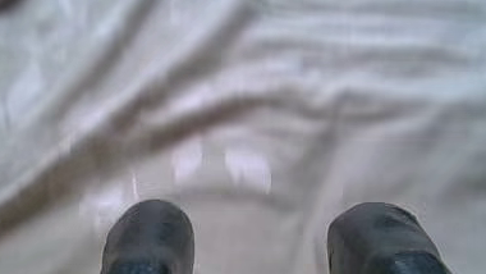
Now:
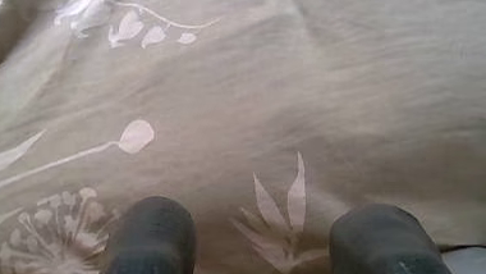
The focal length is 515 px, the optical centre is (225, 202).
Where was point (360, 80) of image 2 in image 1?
out of view
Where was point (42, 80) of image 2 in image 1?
[44, 268]
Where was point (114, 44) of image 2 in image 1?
hidden
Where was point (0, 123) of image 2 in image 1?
out of view
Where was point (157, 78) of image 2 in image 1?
out of view
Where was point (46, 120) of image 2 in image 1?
out of view
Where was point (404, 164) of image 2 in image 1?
out of view
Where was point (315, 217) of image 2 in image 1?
out of view
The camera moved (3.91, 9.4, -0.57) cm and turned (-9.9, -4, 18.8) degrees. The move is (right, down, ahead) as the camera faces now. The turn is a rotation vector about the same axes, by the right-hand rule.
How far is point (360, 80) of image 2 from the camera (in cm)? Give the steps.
Same point in image 1: out of view, so can't triangulate
Depth ~ 27.8 cm
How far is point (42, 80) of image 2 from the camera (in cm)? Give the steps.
Same point in image 1: (44, 268)
Lens distortion: small
Without the rotation = (44, 268) rotated by (9.9, 4, -18.8) degrees = (101, 227)
Shift in y = 227 - 80 = 147 px
Pixels from centre = 227 - 202 = 25 px
Depth = (focal length * move down - pixels from centre * move ahead) / shift = (515 * 9.4 - 25 * (-0.57)) / 147 = (4841 - (-14.25)) / 147 = 4855.25 / 147 = 33.0 cm
